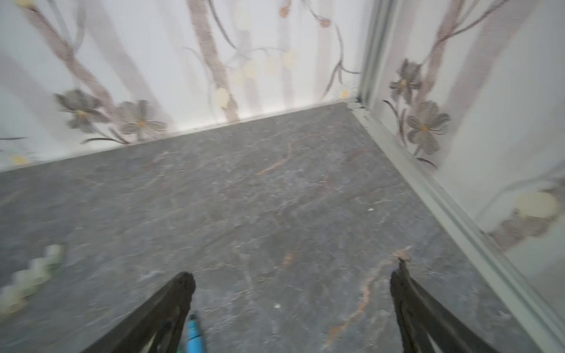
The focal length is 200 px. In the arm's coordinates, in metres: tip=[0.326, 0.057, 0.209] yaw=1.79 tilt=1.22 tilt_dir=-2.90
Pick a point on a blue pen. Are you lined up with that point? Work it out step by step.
Blue pen: pixel (193, 329)
Where the gripper would land if lowered straight down: (301, 335)
Offset right in the picture ≈ -0.130 m
Offset up in the picture ≈ 0.007 m
Picture right, in the arm's axes = (cos(yaw), sin(yaw)) = (cos(1.79), sin(1.79)) = (-0.217, 0.976)
Picture up, in the arm's axes = (-sin(yaw), cos(yaw)) = (-0.976, -0.217)
Move = offset right × picture right + offset up × picture up = -0.130 × (-0.217, 0.976) + 0.007 × (-0.976, -0.217) = (0.021, -0.128) m
Goal = tip + move = (0.326, 0.057) + (0.021, -0.128) = (0.347, -0.071) m
Distance to move = √(0.021² + (-0.128)²) = 0.130 m
Lined up (within 0.02 m)? 0.130 ≥ 0.02, so no
